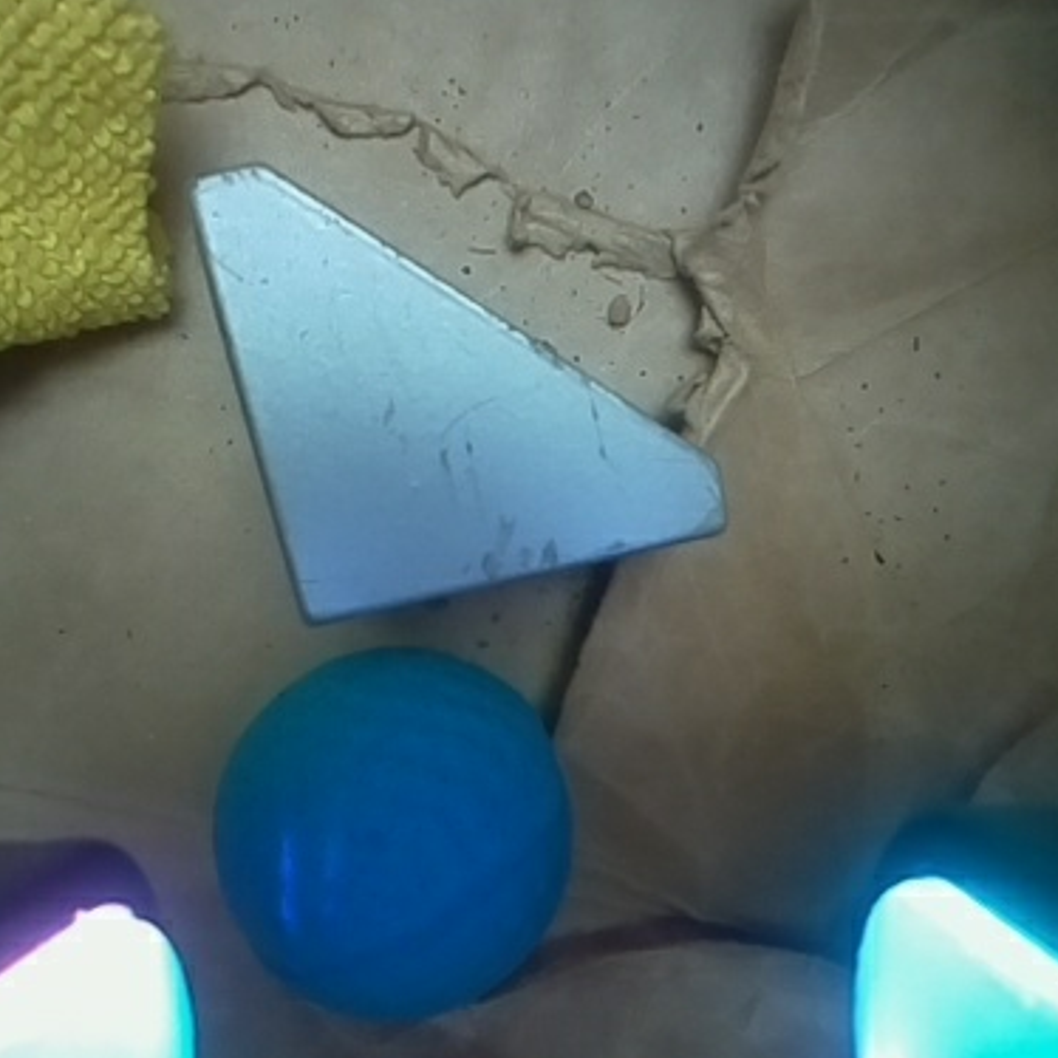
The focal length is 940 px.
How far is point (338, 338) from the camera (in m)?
0.088
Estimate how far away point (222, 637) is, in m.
0.118
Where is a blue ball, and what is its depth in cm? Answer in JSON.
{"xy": [394, 838], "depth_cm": 9.7}
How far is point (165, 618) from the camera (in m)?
0.118
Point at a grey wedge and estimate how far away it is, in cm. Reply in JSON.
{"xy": [434, 403], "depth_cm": 8.9}
